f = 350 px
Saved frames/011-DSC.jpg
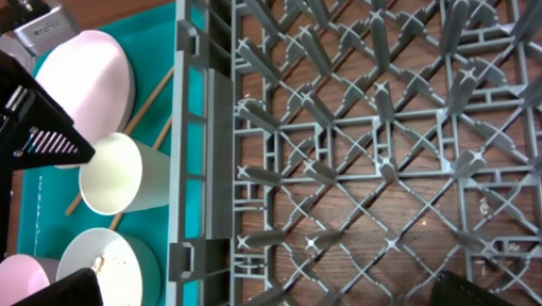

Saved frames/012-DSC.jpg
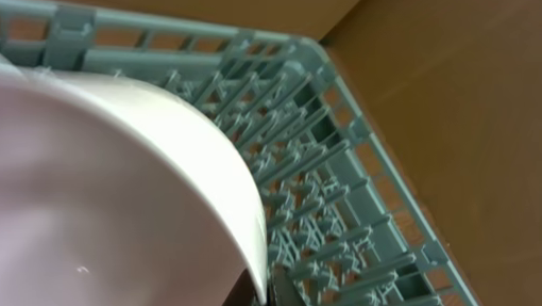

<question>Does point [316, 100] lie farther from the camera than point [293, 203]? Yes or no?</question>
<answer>Yes.</answer>
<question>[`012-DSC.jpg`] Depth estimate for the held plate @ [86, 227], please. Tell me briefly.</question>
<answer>It's 5.6 inches away.</answer>
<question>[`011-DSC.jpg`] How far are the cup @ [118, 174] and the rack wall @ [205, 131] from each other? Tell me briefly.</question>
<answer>Looks like 3.7 inches.</answer>
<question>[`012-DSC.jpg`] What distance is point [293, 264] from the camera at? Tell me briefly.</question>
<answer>About 15.5 inches from the camera.</answer>
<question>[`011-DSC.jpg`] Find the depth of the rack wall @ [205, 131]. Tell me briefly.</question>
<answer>Close to 12.5 inches.</answer>
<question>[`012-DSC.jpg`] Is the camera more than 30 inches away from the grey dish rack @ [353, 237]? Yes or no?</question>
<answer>No.</answer>
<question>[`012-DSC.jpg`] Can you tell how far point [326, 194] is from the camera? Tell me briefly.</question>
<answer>I'd say 19.2 inches.</answer>
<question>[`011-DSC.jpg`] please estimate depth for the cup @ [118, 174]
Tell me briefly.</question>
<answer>It's about 12.7 inches away.</answer>
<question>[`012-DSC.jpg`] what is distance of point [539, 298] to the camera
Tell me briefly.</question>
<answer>Roughly 23.3 inches.</answer>
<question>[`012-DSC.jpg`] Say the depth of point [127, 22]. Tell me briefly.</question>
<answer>Somewhere near 11.9 inches.</answer>
